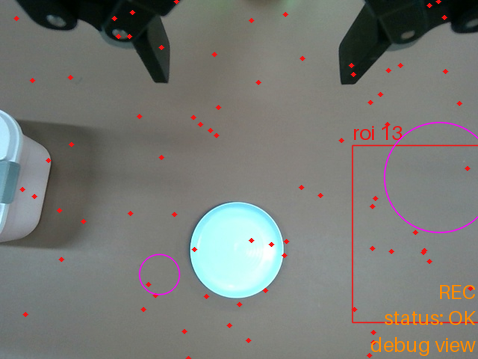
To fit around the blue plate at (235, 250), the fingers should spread 7.3 in.
